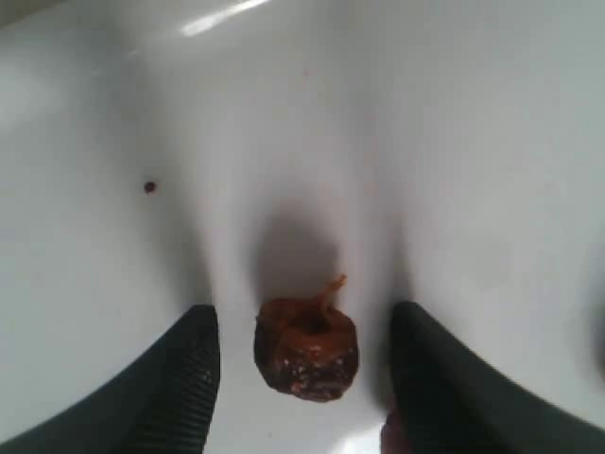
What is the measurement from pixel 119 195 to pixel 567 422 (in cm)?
10.5

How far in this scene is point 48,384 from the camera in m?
0.132

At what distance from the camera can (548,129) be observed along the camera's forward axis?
114mm

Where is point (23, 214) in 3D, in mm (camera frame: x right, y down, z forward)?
(-72, 2, 121)

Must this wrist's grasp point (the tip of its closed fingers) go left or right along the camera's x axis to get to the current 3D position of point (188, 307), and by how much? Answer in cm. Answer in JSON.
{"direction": "left", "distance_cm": 3.2}

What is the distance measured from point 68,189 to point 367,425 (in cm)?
10.4

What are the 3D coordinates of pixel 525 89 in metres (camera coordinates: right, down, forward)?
(0.053, -0.028, 0.112)

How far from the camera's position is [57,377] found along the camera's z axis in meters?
0.132

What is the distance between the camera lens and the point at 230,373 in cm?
13.1

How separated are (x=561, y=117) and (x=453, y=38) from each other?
0.108ft

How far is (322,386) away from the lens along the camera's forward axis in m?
0.105

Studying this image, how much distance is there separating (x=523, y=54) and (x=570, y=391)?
91mm

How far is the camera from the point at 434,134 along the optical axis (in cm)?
11.5

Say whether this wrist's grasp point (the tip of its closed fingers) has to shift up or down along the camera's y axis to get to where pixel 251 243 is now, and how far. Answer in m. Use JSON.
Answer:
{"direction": "up", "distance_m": 0.024}

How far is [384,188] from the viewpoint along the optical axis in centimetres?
11.8

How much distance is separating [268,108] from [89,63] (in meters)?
0.044

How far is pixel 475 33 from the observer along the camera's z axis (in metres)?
0.110

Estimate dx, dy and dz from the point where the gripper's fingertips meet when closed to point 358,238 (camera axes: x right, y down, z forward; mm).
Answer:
(13, -26, 1)

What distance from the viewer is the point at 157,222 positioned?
4.77 inches

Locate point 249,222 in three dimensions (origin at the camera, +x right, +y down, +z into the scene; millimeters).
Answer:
(-14, 4, 121)

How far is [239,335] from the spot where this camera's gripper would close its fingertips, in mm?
20
